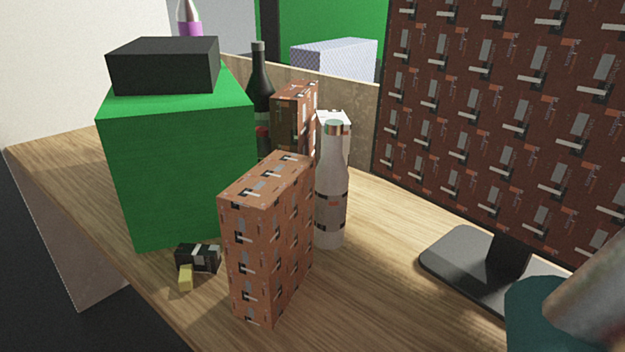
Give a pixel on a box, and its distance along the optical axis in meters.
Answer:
(164,66), 0.556 meters

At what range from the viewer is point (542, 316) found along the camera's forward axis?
0.919 feet

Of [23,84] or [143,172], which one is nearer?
[143,172]

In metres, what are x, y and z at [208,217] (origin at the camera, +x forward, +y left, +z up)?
(0.608, 0.187, -0.074)

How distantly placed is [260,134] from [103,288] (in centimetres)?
107.2

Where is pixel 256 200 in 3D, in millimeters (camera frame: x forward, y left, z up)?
(382, 63, -28)

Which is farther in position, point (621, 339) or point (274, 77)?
point (274, 77)

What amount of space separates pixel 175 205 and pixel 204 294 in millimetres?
156

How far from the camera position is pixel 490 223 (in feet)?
1.769

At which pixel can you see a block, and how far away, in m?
[185, 277], 0.519 m

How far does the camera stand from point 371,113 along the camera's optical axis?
1006 mm

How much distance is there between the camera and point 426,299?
1.700 feet

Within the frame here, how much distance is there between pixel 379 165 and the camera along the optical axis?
68.2 centimetres

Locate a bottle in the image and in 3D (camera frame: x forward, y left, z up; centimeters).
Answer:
[331,189], at (54.9, -3.1, -2.2)

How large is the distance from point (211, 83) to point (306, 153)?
0.283 meters

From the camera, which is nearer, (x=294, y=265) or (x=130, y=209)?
(x=294, y=265)

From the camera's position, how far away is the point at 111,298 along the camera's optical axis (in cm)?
135.1

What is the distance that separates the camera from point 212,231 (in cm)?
62.5

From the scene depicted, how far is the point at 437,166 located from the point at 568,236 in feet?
0.674

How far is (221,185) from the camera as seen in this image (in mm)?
587
